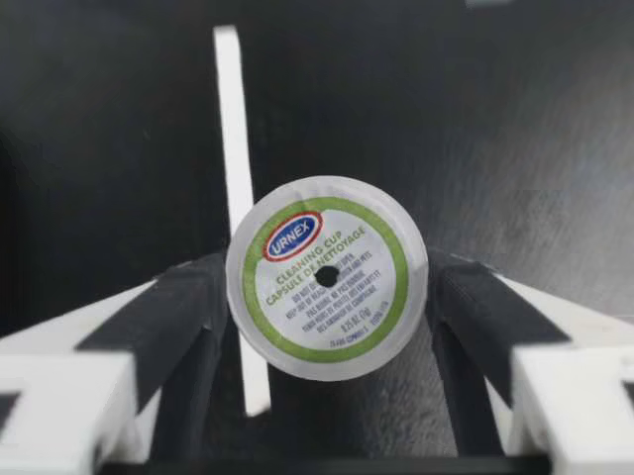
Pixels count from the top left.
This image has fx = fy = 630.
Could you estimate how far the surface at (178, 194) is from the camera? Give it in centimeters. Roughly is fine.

25

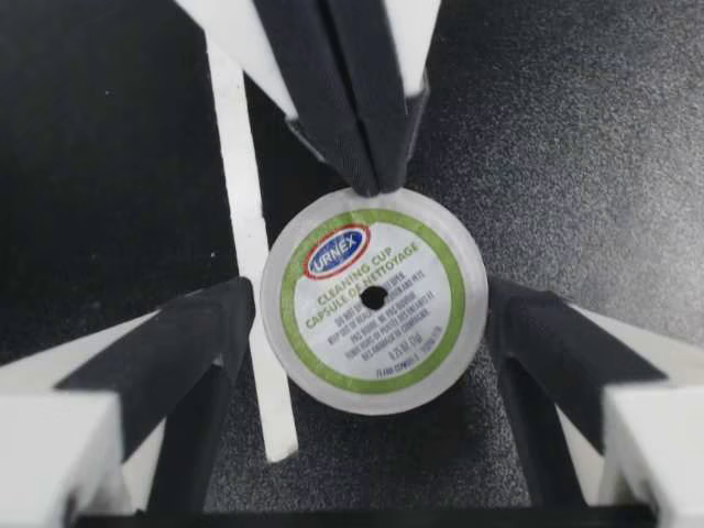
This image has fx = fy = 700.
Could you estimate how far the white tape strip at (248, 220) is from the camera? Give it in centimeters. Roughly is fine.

19

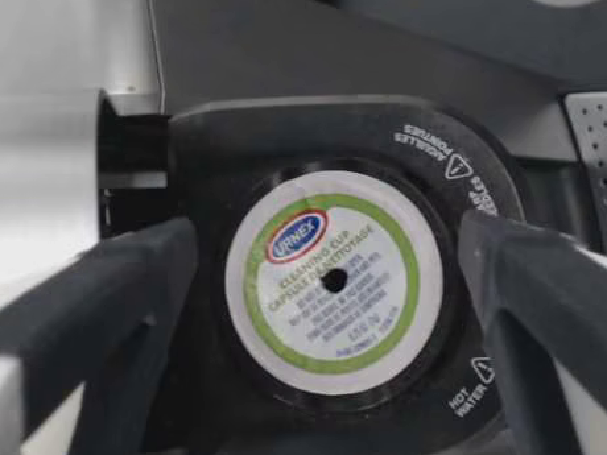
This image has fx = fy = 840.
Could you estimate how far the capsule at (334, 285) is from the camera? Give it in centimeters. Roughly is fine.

20

